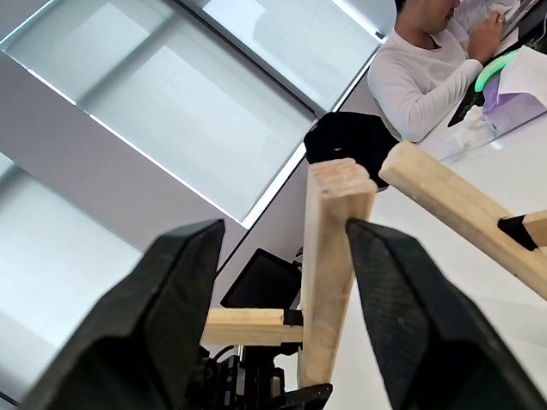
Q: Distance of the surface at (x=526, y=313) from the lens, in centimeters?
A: 25.9 centimeters
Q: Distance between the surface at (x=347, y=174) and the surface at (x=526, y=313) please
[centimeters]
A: 30.1 centimeters
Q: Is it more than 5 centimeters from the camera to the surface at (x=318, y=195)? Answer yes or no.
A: Yes
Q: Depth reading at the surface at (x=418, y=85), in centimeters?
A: 86.8 centimeters
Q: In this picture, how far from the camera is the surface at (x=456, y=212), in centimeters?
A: 19.2 centimeters
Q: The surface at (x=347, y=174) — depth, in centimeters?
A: 11.3 centimeters
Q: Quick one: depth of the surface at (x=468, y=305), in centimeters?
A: 5.6 centimeters
